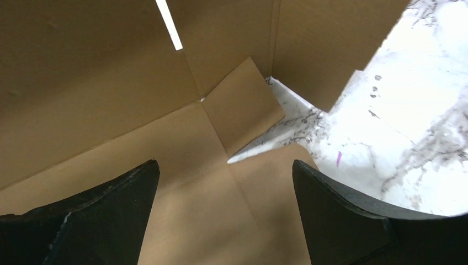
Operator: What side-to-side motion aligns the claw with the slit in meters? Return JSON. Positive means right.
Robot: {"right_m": -0.028}
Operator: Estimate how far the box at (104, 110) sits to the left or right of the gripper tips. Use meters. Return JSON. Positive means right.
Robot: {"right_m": -0.082}
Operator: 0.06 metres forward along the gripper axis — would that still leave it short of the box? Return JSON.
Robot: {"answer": false}
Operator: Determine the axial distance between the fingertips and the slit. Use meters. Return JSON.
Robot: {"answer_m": 0.048}
